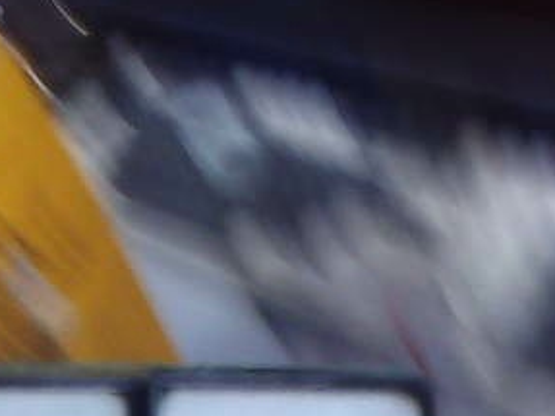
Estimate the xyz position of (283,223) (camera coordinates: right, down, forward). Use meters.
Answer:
(0.004, 0.010, 0.568)

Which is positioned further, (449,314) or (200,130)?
(200,130)

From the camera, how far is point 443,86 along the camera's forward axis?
426 millimetres

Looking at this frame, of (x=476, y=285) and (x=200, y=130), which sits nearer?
(x=476, y=285)

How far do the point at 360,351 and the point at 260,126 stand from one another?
197 mm

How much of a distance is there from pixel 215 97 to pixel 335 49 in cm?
23.5

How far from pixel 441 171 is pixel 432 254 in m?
0.064

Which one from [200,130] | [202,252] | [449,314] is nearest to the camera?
[449,314]

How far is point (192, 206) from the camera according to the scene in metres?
0.603

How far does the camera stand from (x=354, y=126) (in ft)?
2.005

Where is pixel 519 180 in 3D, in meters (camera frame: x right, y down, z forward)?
(0.141, -0.015, 0.541)

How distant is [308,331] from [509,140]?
0.169 meters

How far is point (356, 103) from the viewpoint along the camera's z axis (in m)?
0.634

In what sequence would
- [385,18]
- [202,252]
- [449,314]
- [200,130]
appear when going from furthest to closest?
1. [200,130]
2. [202,252]
3. [449,314]
4. [385,18]

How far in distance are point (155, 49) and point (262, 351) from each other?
0.273 m

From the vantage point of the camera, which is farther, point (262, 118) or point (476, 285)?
point (262, 118)

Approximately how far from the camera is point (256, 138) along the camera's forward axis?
24.62 inches

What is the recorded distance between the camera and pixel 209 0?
0.484 m

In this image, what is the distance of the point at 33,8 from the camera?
2.192 feet

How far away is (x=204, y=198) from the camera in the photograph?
60.5cm

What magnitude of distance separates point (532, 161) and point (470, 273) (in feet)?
0.286

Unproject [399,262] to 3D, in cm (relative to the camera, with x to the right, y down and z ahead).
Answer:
(7.1, 3.2, 52.5)

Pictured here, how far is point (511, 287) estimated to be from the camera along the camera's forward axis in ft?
1.629
